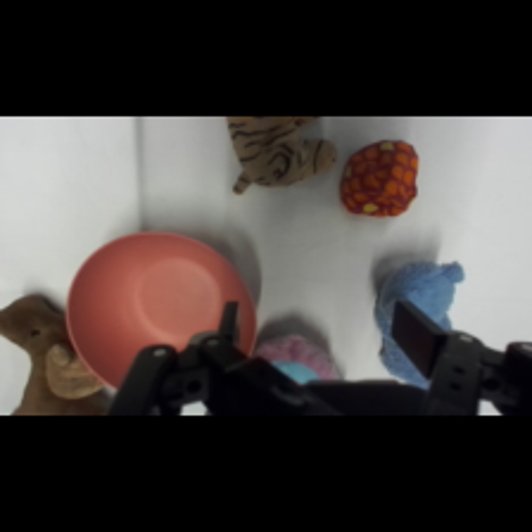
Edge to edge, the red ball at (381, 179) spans 59 millimetres.
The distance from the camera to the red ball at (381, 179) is 242 millimetres.
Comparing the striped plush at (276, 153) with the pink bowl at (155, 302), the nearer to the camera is the striped plush.
